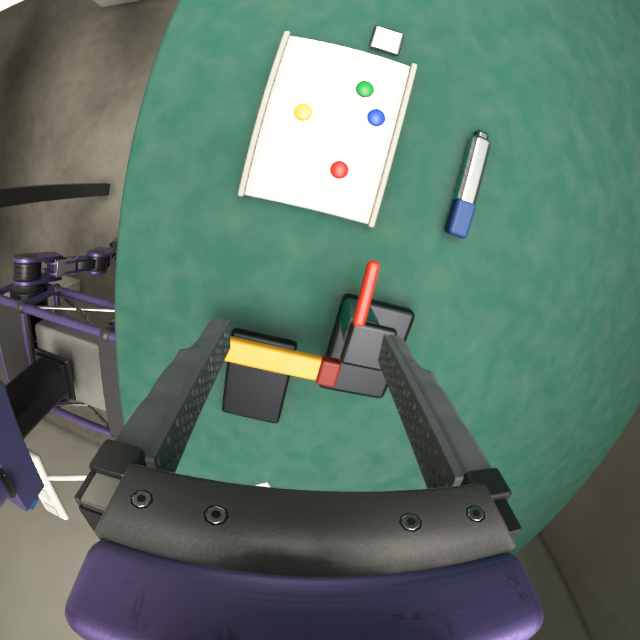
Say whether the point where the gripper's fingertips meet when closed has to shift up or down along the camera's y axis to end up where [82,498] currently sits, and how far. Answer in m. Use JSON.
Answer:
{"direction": "down", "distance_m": 0.029}

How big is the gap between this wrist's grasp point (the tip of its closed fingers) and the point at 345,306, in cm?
20.2

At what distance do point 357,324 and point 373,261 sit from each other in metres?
0.057

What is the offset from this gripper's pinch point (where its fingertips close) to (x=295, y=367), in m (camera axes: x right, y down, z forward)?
(-0.021, 0.043, 0.191)

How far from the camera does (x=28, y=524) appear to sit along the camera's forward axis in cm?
83.1

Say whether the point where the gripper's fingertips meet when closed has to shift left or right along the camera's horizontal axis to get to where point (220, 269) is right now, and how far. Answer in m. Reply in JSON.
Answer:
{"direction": "left", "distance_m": 0.122}

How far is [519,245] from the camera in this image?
388 millimetres

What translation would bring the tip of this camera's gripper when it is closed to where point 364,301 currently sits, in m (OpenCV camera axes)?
(0.045, -0.027, 0.099)

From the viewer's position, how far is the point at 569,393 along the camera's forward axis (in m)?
0.495

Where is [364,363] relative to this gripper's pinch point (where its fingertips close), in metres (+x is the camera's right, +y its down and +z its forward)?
(0.053, 0.034, 0.157)

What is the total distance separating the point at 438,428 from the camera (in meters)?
0.096

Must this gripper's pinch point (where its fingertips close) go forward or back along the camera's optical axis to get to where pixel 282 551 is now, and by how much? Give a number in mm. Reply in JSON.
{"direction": "back", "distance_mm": 124}

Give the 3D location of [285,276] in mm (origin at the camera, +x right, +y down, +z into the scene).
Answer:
(-44, -56, 401)

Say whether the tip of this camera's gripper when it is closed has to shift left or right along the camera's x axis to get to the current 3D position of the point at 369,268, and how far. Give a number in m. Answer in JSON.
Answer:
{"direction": "right", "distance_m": 0.048}

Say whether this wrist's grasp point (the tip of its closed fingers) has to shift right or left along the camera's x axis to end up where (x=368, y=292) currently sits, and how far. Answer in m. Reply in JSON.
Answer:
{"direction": "right", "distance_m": 0.048}

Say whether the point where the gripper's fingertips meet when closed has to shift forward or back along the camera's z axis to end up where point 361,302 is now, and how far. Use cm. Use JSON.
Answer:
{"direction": "forward", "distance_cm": 10.0}

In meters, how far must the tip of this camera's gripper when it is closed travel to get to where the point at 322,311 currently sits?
0.253

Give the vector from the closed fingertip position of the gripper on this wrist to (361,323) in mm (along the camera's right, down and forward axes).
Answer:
(43, -8, 106)
